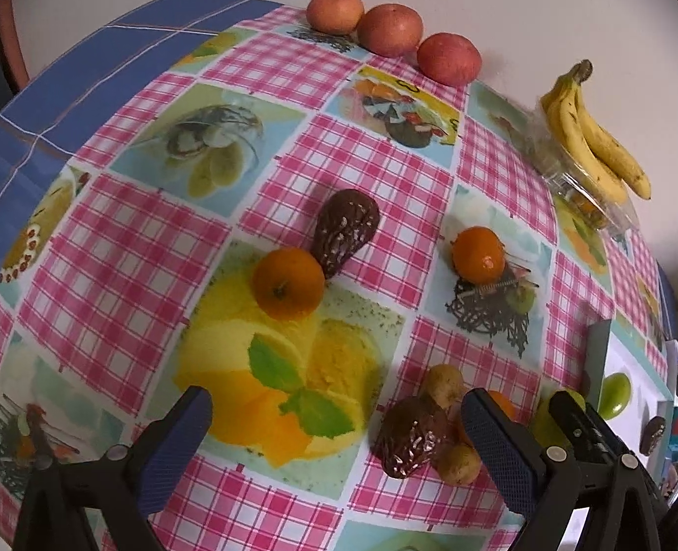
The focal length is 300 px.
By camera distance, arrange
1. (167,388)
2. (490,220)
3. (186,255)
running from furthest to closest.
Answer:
(490,220)
(186,255)
(167,388)

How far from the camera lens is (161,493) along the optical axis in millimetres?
57

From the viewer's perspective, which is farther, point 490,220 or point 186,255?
point 490,220

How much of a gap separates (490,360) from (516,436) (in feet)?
0.408

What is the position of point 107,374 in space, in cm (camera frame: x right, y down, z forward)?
(-12.8, 5.1, 12.4)

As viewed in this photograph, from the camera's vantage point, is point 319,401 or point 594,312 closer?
point 319,401

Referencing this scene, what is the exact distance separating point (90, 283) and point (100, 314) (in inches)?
0.89

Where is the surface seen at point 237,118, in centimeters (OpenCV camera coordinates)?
(-7.8, -12.4, 20.4)

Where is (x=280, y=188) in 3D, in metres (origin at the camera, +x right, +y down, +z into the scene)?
(-0.038, -0.057, 0.190)

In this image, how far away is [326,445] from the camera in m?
0.141

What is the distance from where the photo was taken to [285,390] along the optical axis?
0.147 m

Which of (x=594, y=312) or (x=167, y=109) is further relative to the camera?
(x=594, y=312)

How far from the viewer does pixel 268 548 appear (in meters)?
0.109

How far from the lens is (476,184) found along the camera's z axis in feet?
0.762

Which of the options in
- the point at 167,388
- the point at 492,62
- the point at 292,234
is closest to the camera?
the point at 167,388

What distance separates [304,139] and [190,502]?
0.806 ft

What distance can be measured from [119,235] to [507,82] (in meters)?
0.491

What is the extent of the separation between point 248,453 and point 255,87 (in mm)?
270

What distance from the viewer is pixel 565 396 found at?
0.146 meters

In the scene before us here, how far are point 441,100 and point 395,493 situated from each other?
1.172 ft

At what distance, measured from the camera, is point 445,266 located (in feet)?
0.653

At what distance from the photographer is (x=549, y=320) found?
8.23 inches

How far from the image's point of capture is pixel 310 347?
15.9 centimetres
